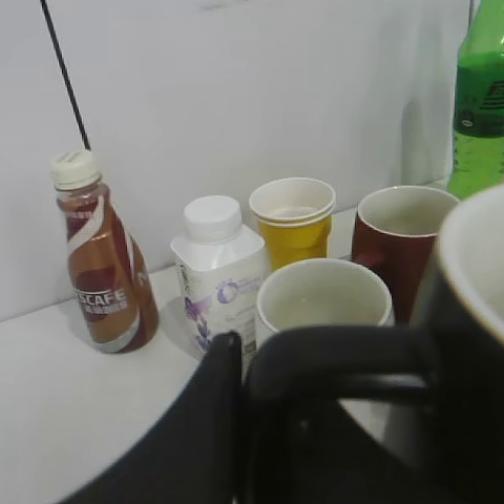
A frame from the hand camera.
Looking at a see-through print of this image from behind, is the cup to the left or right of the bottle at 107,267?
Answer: Left.
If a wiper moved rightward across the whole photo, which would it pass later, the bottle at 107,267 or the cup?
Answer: The cup.
